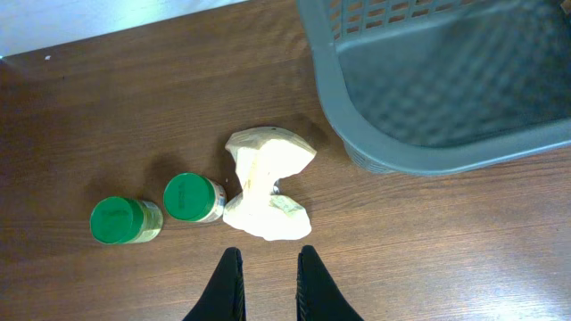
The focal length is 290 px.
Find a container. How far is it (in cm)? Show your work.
Location: (126, 222)
Endpoints: (126, 198), (126, 242)
Size in the image = 242 - 198 = 44 px
Physical size ≈ 6.2 cm
Depth = focal length · physical size / size in the image = 290 · 6.2 / 44 = 40.9 cm
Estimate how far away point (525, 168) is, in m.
0.424
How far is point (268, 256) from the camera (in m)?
0.444
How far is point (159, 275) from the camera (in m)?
0.459
